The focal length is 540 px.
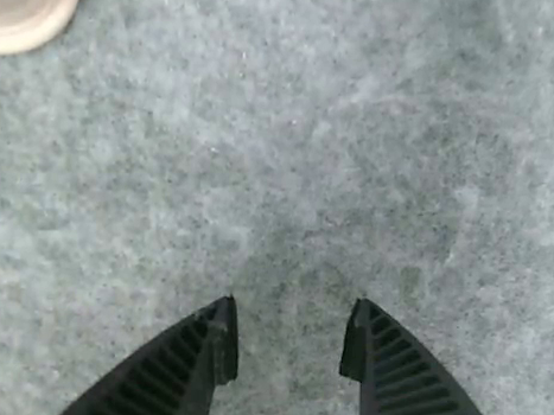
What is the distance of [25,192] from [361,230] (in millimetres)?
82

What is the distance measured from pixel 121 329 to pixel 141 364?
0.098 feet

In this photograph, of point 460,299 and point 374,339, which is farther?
point 460,299

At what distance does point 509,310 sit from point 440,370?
0.054 metres

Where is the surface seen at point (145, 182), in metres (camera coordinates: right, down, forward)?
(-0.032, -0.006, 0.129)

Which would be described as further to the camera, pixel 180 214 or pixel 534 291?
pixel 534 291

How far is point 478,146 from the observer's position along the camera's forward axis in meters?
0.146

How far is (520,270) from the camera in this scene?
15.0 centimetres

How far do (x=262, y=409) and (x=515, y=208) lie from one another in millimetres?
86

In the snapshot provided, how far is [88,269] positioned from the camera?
0.127 metres

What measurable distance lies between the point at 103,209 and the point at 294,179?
0.154 feet

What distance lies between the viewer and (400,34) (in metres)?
0.141

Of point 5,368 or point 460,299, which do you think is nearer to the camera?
point 5,368

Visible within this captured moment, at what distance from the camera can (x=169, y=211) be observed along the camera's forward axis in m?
0.130

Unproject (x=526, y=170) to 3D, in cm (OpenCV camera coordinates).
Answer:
(6.7, -1.0, 14.9)

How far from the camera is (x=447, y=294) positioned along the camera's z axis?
14.5cm

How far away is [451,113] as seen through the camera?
144 mm

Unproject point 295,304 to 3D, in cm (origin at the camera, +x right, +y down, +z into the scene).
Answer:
(0.5, 2.5, 13.6)

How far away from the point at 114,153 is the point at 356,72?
0.208 feet

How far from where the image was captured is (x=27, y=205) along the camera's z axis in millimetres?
124

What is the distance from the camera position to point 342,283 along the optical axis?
0.139 meters
